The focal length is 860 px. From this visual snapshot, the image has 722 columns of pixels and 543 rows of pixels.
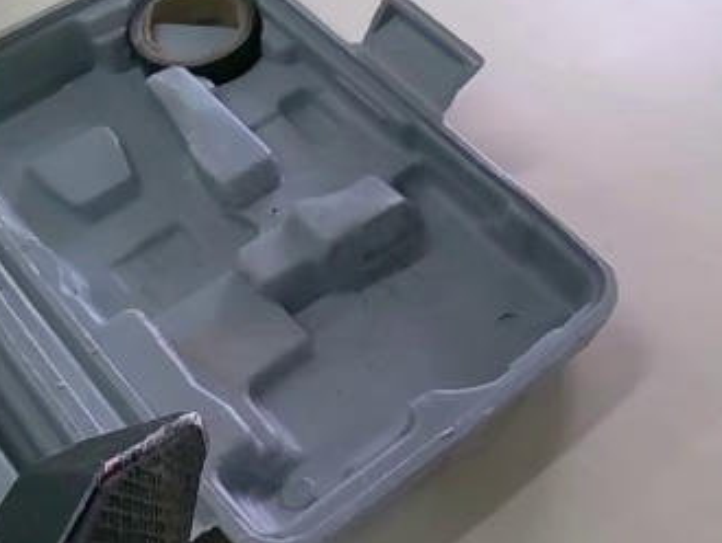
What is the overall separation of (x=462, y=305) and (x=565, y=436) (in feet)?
0.155

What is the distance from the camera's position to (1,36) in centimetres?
28.7

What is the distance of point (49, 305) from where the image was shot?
9.13 inches

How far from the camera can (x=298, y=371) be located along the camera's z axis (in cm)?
22.9

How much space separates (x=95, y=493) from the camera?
0.073 meters

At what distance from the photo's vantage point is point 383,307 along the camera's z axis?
0.240m

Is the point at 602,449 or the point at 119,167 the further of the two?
the point at 119,167

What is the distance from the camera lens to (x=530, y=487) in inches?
8.10

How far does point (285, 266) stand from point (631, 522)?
11.3cm

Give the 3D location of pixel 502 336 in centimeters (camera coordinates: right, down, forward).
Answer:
(3.8, 1.8, 22.9)

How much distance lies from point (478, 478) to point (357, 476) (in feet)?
0.107

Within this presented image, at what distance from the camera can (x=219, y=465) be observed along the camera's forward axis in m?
0.203

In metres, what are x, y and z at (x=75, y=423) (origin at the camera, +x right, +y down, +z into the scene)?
(-0.067, 0.036, 0.205)

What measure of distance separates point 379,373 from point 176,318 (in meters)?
0.058

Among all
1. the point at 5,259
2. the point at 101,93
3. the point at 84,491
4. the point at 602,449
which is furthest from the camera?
the point at 101,93

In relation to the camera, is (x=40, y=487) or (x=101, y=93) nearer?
(x=40, y=487)

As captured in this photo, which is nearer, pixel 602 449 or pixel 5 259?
pixel 602 449

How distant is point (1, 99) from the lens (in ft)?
0.954

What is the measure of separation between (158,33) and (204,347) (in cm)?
12.2

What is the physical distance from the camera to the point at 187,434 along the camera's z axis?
0.320 ft

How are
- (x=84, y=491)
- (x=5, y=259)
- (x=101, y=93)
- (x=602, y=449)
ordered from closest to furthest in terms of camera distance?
1. (x=84, y=491)
2. (x=602, y=449)
3. (x=5, y=259)
4. (x=101, y=93)

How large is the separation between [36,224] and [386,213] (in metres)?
0.104

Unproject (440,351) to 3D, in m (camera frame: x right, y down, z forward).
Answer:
(0.022, 0.022, 0.230)
